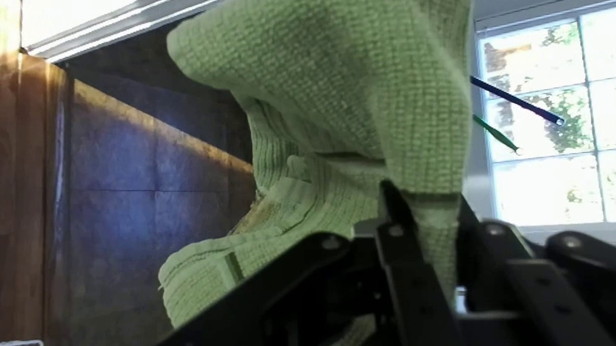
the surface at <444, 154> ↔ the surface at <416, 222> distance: 0.022 meters
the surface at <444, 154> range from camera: 0.133 meters
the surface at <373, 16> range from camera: 0.127 meters
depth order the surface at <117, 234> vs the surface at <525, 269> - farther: The surface at <117, 234>
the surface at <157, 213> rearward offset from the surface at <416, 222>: 1.121 meters
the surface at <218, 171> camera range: 1.453 meters
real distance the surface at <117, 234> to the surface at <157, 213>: 0.127 meters
